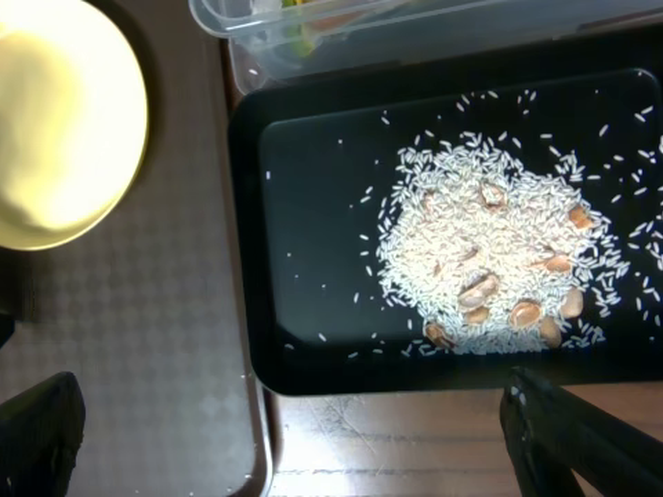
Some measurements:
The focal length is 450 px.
If the hand keeps moving straight where it points, how far until the fingertips are level with the black tray at (297, 218)?
1. 0.102 meters 2. 0.049 meters 3. 0.212 meters 4. 0.024 meters
3.
Give the horizontal offset in the image from the fingertips to the black tray at (297, 218).
right by 0.008 meters
